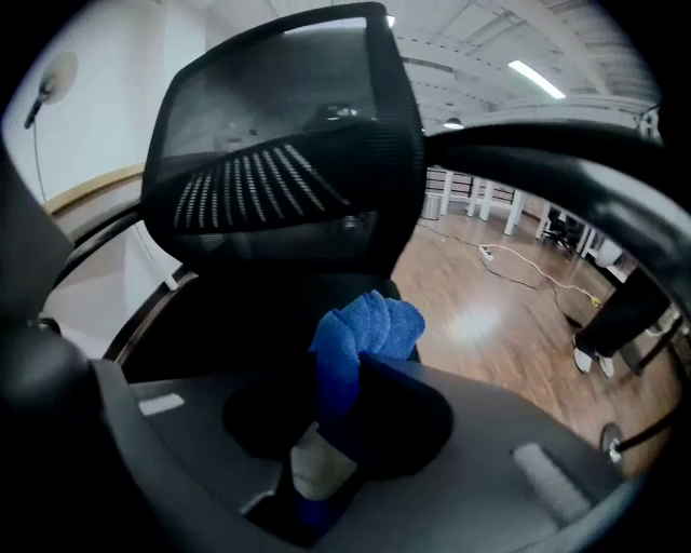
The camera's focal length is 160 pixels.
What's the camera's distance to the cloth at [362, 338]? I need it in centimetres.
9.8
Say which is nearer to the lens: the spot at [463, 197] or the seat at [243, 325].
seat at [243, 325]
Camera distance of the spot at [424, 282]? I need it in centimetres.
96.8
